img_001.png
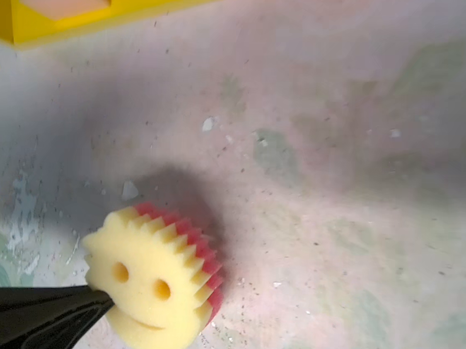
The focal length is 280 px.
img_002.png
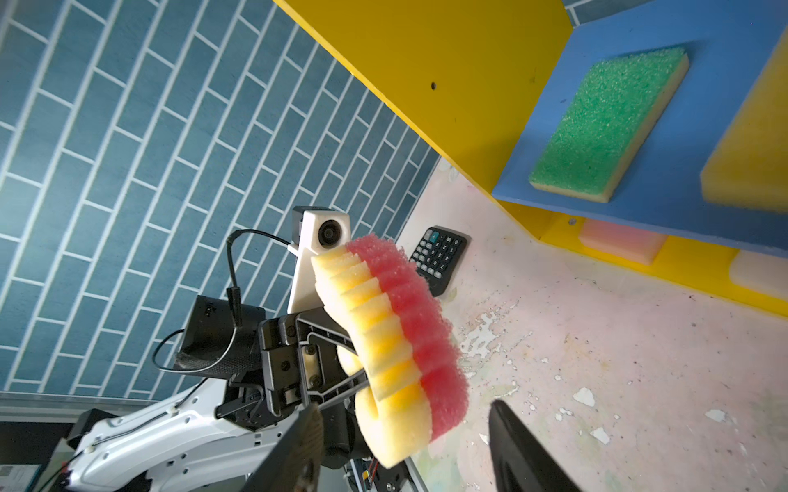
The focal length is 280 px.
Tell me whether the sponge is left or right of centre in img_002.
Right.

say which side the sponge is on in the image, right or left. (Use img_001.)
Left.

